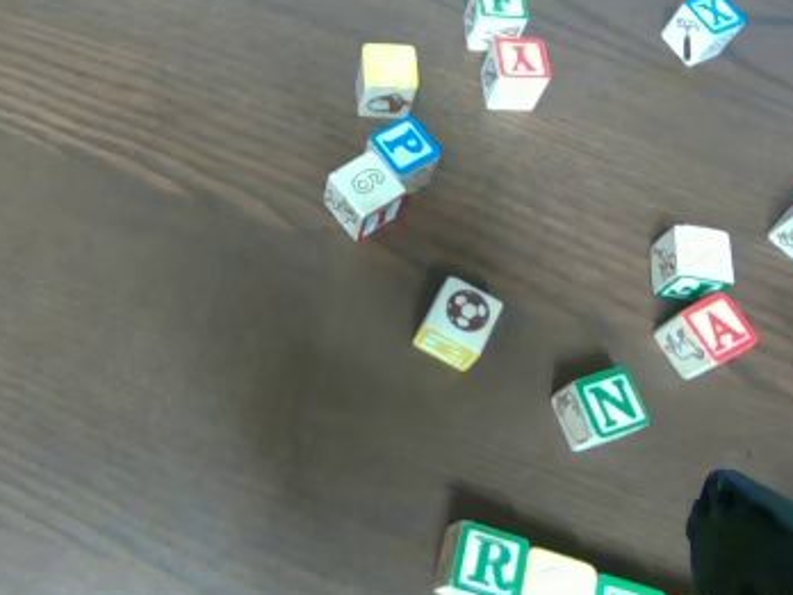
Query: Would a person facing the camera need to reach to their left to get the plain-sided block at x=689, y=251?
Result: Yes.
Query: If the gripper drifted off the pale block at x=390, y=60 and ended up over the plain-sided block at x=689, y=251, which way did it drift, left or right?
Result: Right.
Query: In the camera's view, shifting the gripper which way, right or left, would widen the sideways gap to the pale wooden cube at x=461, y=320?
Result: Left.
